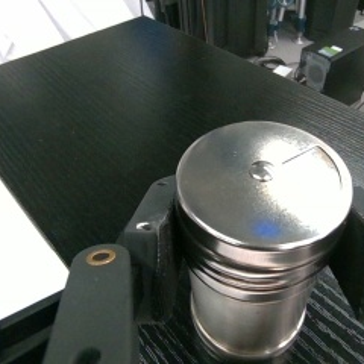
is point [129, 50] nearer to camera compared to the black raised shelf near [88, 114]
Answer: No.
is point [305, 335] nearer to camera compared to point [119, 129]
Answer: Yes.
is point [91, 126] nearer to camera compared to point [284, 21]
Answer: Yes.
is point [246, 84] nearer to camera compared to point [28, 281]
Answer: Yes.
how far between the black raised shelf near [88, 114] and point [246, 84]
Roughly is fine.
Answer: Just about 12 cm.
